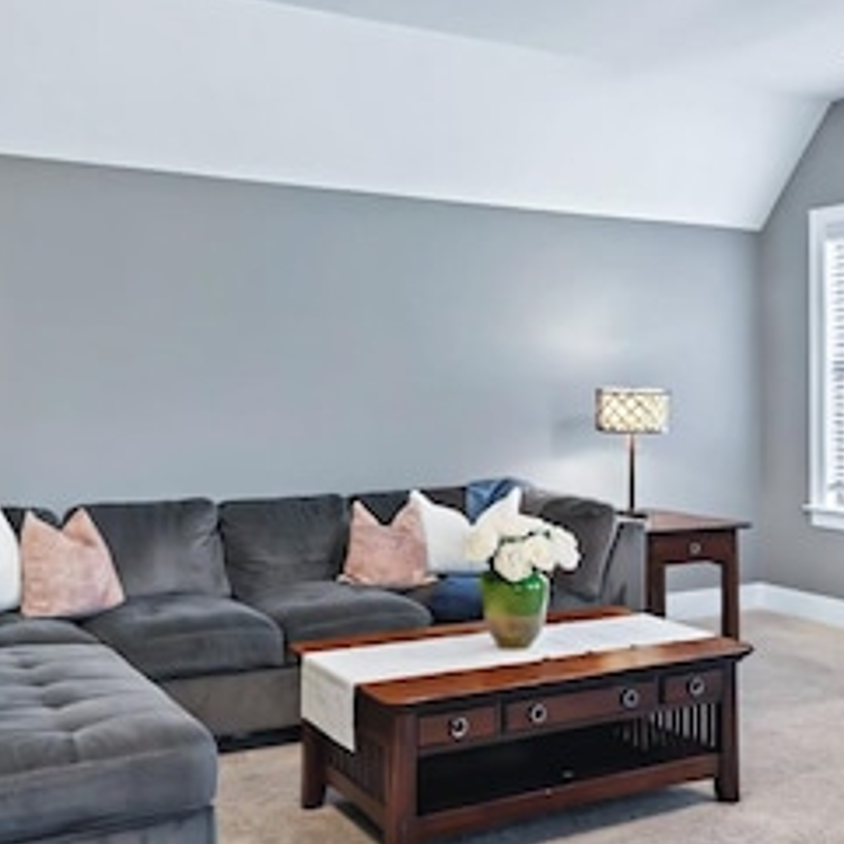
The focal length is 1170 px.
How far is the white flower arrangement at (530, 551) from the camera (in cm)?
353.5
